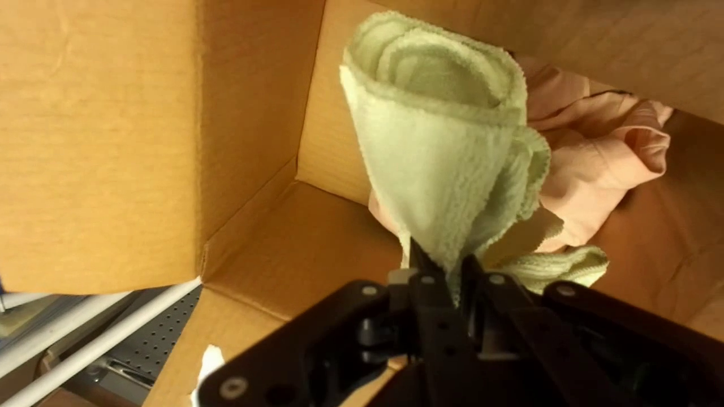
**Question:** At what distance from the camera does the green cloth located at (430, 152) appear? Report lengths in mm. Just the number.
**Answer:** 142

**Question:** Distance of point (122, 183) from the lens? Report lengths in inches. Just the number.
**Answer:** 9.3

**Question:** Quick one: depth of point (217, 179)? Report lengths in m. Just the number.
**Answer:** 0.278

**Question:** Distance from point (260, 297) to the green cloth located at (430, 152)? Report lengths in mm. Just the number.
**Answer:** 214

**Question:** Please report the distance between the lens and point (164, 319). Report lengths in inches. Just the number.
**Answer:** 38.2

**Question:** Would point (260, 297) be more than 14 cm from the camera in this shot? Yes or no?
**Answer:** yes

